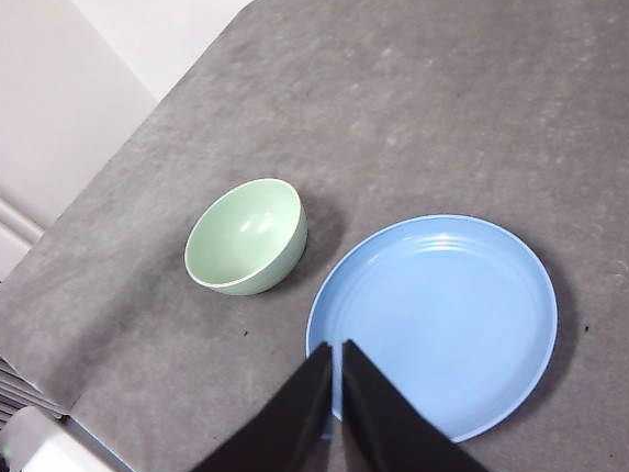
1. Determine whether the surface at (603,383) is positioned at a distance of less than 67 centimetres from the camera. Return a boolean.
true
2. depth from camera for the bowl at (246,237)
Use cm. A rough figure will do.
around 56 centimetres
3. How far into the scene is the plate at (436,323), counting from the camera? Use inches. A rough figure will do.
around 16 inches
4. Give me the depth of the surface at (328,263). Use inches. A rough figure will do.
around 19 inches
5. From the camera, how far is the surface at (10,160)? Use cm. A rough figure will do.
around 124 centimetres
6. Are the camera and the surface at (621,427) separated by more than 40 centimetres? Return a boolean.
false
